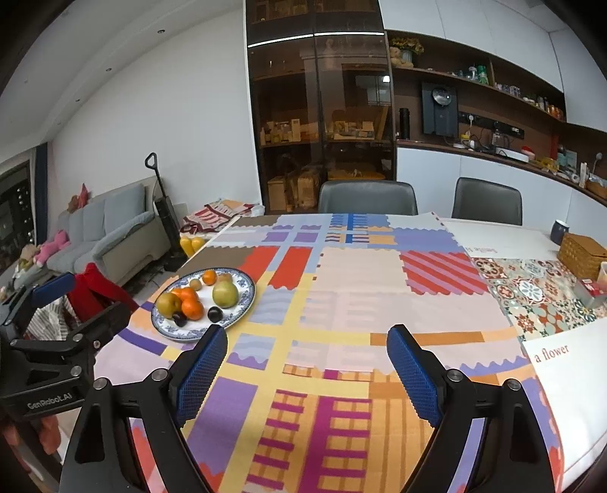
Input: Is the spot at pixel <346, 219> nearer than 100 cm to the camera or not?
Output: Yes
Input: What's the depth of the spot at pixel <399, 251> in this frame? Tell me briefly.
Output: 54 cm.
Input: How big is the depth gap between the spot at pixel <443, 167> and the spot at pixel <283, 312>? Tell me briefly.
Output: The spot at pixel <443, 167> is 67 cm farther back.
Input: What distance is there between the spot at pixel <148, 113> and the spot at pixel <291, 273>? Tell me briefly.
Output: 229 cm or so.
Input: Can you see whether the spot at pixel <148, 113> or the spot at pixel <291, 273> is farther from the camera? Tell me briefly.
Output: The more distant is the spot at pixel <148, 113>.
